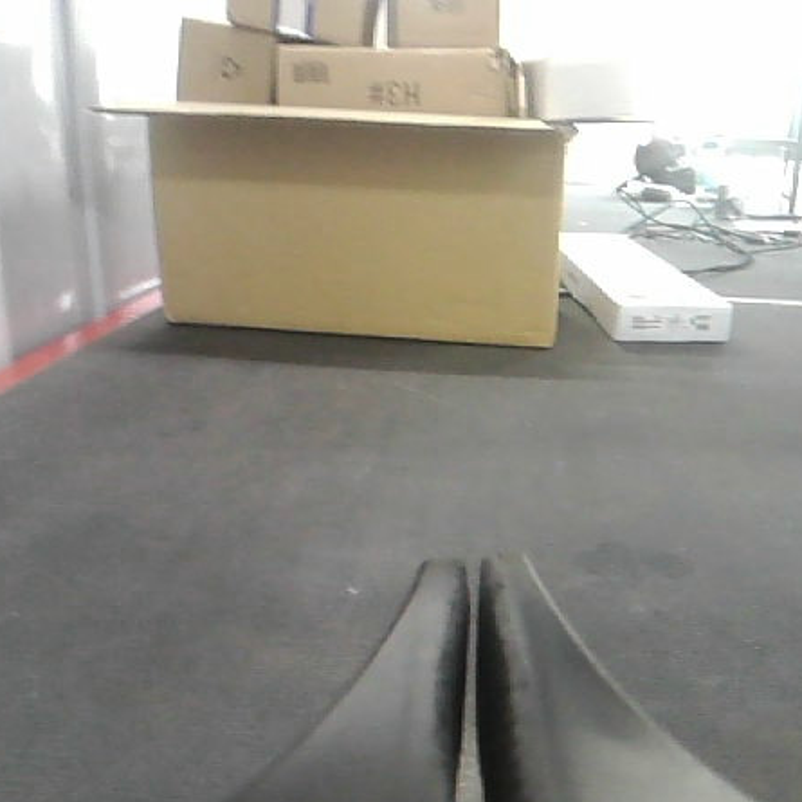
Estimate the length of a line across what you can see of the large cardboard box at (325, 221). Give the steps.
Real span ≈ 45.2 cm
Edge pixels: (155, 212), (557, 234)
Apparent span = √((557 - 155)² + (234 - 212)²) = 403 px
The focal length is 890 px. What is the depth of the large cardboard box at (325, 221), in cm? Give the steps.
Depth = focal length · real span / apparent span = 890 · 45.2 / 403 = 99.8 cm
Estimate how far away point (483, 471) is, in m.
0.667
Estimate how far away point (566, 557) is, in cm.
54.3
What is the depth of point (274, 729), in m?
0.388
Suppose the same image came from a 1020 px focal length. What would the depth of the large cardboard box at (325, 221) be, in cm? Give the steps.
Depth = focal length · real span / apparent span = 1020 · 45.2 / 403 = 114.4 cm
